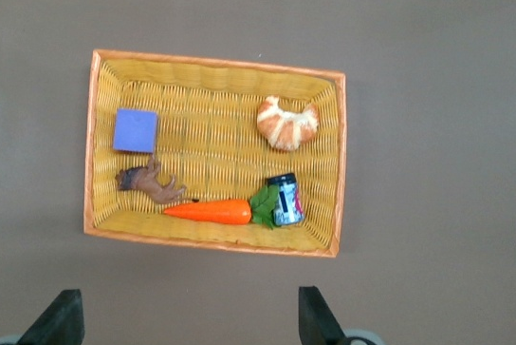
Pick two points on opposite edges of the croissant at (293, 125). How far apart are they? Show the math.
Physical size ≈ 9.4 cm
Edge pixels: (257, 118), (316, 130)
Size in pixels = √((316 - 257)² + (130 - 118)²) = 60 px
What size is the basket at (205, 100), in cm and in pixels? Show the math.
Physical size ≈ 39.3 cm
Edge pixels: (86, 143), (344, 165)
Size in pixels = √((344 - 86)² + (165 - 143)²) = 259 px
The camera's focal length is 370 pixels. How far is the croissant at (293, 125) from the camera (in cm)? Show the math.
Distance = focal length · physical size / size in pixels = 370 · 9.4 / 60 = 58.0 cm
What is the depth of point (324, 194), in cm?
58.6
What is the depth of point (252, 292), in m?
0.615
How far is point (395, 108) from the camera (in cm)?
63.0
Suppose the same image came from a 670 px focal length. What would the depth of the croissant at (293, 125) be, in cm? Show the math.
Distance = focal length · physical size / size in pixels = 670 · 9.4 / 60 = 105.0 cm
